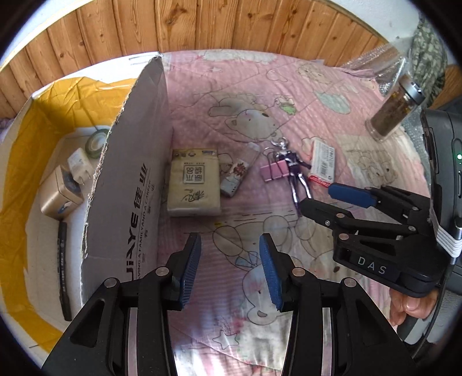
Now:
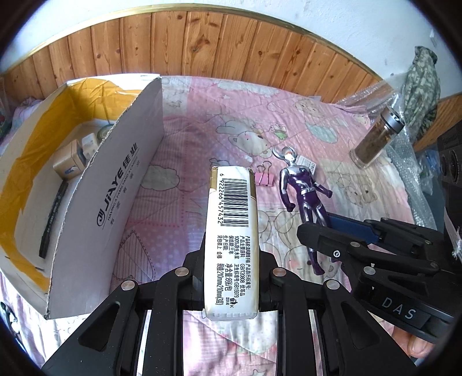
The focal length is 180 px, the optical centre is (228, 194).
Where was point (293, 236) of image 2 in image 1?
[317, 242]
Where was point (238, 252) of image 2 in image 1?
out of view
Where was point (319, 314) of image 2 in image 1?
on the gripper
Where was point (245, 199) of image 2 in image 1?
moved
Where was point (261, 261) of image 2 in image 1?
on the gripper
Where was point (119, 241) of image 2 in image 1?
hidden
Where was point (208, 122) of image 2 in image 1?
[196, 105]
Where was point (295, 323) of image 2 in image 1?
on the gripper
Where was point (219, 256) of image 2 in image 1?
out of view
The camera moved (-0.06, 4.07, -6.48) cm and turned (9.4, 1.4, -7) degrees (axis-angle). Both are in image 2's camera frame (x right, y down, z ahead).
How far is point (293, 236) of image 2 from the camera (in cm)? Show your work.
Match in image 1: (317, 242)
Lens distortion: too large to triangulate
Estimated depth ≈ 25.6 cm
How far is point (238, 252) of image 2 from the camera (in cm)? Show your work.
Match in image 1: out of view, so can't triangulate
Estimated depth ≈ 7.8 cm
